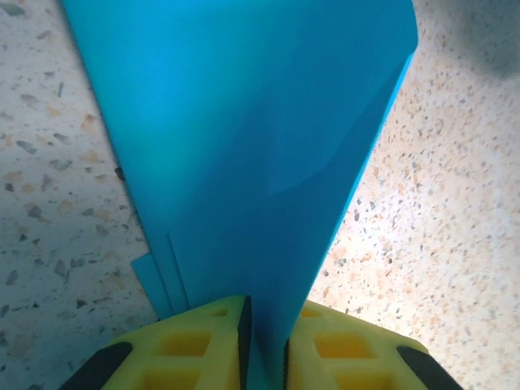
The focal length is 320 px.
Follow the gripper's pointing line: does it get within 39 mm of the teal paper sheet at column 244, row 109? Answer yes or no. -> no
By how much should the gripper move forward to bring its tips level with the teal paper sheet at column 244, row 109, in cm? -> Something like 3 cm.
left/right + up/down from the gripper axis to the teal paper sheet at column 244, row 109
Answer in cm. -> It's 1 cm to the left and 5 cm up.
